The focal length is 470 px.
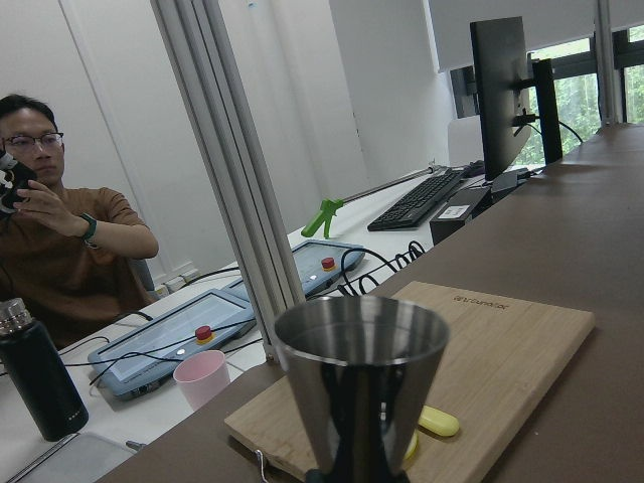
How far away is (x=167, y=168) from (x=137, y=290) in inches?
44.74

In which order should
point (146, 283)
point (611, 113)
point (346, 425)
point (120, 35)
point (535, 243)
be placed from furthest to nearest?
point (120, 35) > point (146, 283) > point (611, 113) > point (535, 243) > point (346, 425)

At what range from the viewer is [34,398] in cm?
70.5

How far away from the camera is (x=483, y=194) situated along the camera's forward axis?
113.7 cm

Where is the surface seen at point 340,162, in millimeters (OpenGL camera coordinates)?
(102, 462, -2645)

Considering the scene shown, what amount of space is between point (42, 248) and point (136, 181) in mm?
1085

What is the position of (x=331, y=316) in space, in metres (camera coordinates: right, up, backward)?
(0.003, -0.022, -0.142)

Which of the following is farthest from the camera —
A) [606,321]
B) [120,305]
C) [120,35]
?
[120,35]

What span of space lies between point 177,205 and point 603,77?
1.993 m

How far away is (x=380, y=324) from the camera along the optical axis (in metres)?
0.143

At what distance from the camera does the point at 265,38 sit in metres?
2.616

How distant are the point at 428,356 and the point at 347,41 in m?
2.522

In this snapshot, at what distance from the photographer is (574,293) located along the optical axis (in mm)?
571

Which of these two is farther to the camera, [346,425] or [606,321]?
[606,321]

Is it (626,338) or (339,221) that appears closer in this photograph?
(626,338)

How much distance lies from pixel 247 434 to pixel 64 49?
87.26 inches

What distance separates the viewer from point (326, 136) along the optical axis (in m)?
2.633

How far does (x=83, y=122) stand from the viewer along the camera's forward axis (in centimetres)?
215.0

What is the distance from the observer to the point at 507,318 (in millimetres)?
523

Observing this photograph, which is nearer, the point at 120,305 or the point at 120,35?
the point at 120,305

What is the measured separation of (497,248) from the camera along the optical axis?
0.747 meters

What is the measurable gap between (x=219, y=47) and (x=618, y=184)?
0.771 meters

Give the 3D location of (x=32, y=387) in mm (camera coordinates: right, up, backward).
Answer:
(-435, -216, -699)
